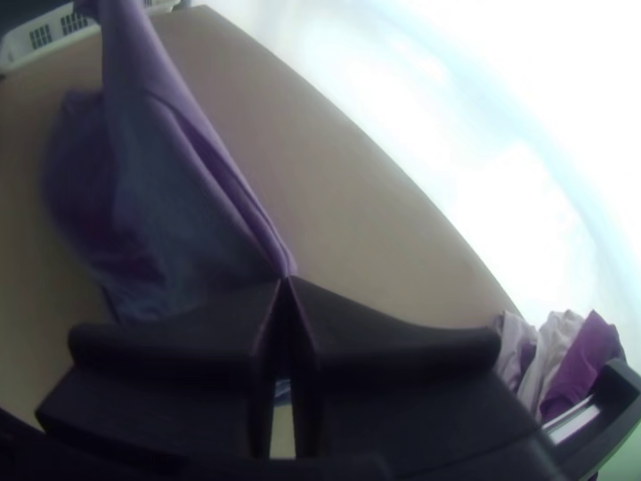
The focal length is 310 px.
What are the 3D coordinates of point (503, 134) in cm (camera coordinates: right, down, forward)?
(35.0, -18.5, 47.5)

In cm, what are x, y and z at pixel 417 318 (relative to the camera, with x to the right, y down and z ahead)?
(13.6, 11.0, 40.4)

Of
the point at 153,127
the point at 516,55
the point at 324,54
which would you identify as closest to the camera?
the point at 153,127

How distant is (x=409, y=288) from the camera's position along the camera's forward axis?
0.420 metres

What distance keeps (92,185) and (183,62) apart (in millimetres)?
324

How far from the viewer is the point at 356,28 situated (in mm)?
555

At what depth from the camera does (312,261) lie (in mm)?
395

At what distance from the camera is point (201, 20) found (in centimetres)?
57.1

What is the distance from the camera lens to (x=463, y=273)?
461 mm

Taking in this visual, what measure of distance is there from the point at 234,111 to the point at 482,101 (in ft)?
1.492

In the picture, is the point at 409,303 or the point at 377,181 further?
the point at 377,181

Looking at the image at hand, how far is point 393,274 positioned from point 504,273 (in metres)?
0.357

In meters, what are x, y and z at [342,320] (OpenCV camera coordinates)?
(0.005, 0.016, 0.060)

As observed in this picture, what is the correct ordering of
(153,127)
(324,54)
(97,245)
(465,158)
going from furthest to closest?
(324,54), (465,158), (97,245), (153,127)

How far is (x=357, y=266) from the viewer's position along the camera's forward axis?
41.1 cm

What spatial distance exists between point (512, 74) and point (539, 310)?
0.488m

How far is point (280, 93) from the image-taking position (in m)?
0.518

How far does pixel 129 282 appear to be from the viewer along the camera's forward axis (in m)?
0.290

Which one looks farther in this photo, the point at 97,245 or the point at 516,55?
the point at 516,55

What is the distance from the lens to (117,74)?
0.383ft

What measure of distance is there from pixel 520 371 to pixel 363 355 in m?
0.451

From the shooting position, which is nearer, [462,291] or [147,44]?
[147,44]

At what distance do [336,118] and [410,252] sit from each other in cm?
27.5
